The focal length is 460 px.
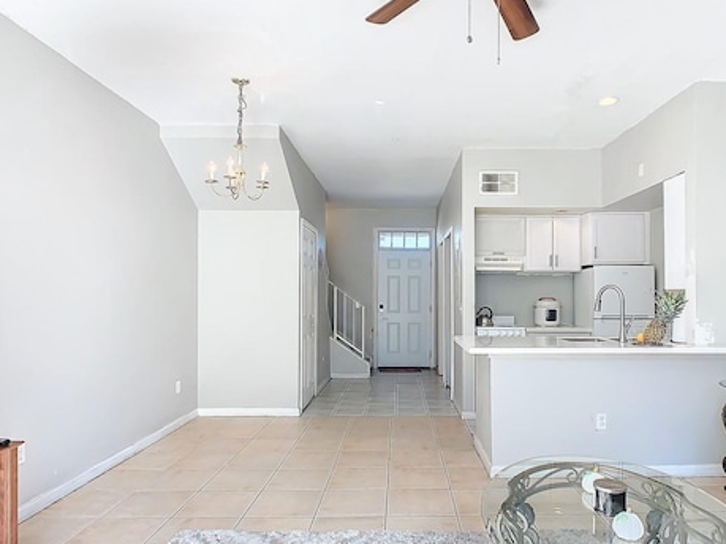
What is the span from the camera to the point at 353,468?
3348 mm

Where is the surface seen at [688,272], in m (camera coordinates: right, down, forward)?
(2.39, 0.01, 3.14)

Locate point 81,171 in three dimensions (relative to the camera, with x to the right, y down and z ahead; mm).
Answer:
(-1900, -666, 3356)

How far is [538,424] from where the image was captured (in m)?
3.09

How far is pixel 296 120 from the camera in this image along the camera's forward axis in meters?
4.17

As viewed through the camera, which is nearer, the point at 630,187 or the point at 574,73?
the point at 574,73

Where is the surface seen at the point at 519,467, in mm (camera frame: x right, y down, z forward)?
(745, 926, 2028)

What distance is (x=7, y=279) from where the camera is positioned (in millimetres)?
2706

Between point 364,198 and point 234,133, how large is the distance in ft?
10.6

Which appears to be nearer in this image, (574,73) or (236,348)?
(574,73)

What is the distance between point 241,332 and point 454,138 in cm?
303

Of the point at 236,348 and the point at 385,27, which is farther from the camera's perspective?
the point at 236,348

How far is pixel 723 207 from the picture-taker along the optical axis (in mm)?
3078

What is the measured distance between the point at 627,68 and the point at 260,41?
7.78 ft

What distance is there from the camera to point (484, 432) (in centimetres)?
337

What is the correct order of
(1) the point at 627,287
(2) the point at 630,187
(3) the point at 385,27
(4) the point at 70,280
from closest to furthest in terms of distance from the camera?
(3) the point at 385,27, (4) the point at 70,280, (2) the point at 630,187, (1) the point at 627,287

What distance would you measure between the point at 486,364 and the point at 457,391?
6.22ft

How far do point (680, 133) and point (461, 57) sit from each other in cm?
182

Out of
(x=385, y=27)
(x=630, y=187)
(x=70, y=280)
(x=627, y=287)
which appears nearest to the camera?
(x=385, y=27)

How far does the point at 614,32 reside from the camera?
2622mm

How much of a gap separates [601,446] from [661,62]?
2.62m

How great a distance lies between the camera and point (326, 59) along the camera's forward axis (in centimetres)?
306

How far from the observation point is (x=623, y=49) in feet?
9.17
